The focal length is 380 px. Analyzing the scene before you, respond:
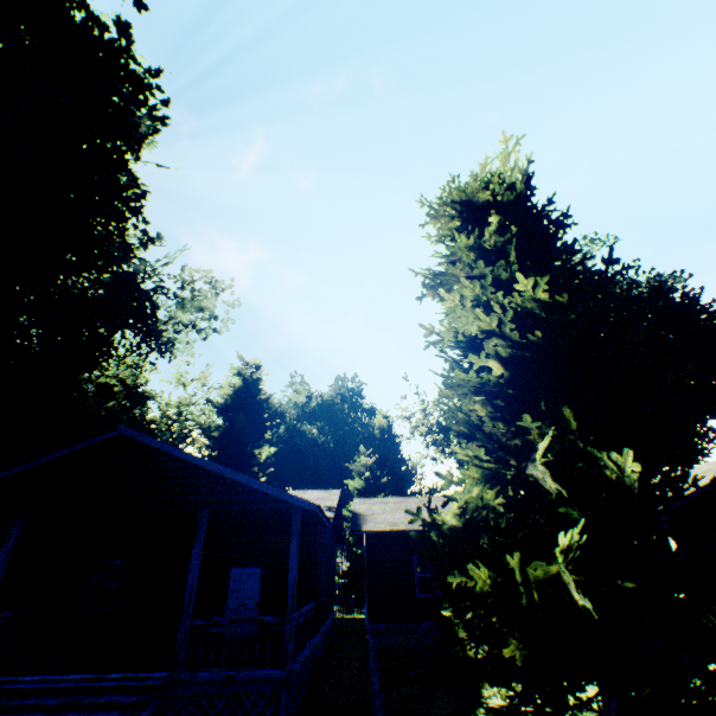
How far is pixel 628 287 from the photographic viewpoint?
25.3ft

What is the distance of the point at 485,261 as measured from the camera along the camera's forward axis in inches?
359

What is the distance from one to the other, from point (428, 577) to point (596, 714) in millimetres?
17358

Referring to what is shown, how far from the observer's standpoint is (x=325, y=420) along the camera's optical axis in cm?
6666

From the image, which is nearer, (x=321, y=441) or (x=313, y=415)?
(x=321, y=441)

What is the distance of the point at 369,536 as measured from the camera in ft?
56.2

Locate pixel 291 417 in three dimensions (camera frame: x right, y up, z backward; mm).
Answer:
(-12146, -10897, -68978)

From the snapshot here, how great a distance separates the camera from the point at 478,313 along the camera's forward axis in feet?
24.0

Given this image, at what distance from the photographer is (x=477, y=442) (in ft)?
29.0

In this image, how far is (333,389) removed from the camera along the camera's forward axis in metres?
73.2

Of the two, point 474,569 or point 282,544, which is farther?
point 282,544

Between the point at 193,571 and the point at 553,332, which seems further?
the point at 193,571

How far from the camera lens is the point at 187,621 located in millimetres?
9034

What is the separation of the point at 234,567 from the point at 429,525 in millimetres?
10003

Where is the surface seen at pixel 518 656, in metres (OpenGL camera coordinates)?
(2.18, -4.05, -5.18)

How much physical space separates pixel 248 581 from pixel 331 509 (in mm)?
3877

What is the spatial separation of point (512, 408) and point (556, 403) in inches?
47.6

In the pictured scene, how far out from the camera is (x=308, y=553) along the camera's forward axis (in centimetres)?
1417

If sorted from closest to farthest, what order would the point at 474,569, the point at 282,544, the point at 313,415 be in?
the point at 474,569
the point at 282,544
the point at 313,415

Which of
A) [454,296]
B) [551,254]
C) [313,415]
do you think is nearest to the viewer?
[454,296]

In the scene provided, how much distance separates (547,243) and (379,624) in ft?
50.9

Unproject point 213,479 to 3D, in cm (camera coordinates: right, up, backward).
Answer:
(-402, -339, -1062)

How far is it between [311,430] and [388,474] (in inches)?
507
